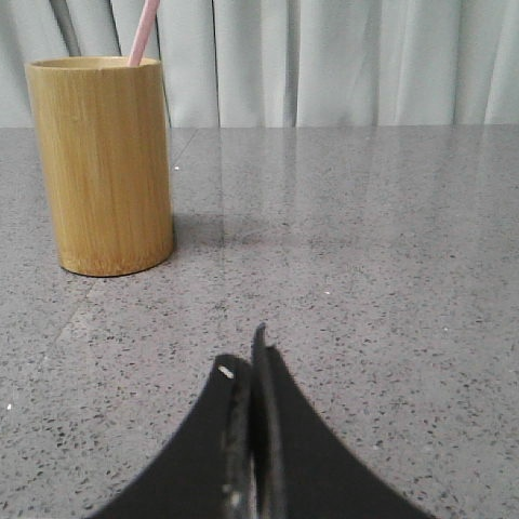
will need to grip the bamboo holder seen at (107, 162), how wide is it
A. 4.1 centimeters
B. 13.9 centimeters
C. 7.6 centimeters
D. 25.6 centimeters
C.
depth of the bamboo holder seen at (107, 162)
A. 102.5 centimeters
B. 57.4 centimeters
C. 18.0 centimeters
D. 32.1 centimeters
D.
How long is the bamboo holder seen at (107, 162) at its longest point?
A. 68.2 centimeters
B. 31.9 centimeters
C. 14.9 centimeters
C.
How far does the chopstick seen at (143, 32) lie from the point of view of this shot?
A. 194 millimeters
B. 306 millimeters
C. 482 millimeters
B.
